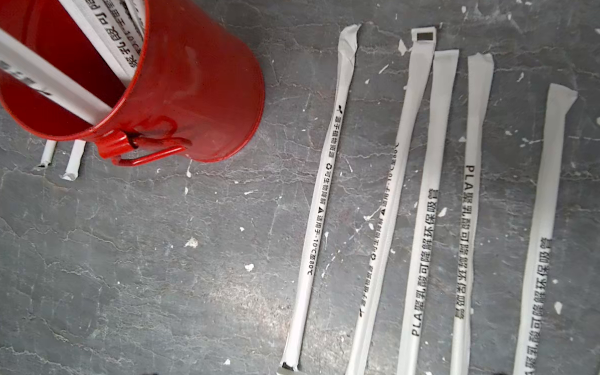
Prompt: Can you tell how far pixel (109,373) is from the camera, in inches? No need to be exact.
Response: 12 inches

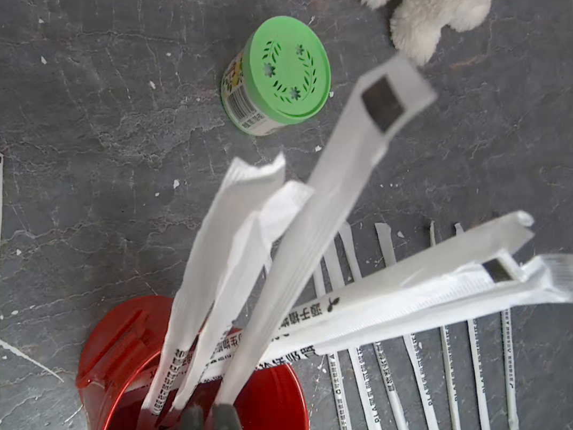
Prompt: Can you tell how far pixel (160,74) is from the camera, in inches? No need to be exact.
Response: 10 inches

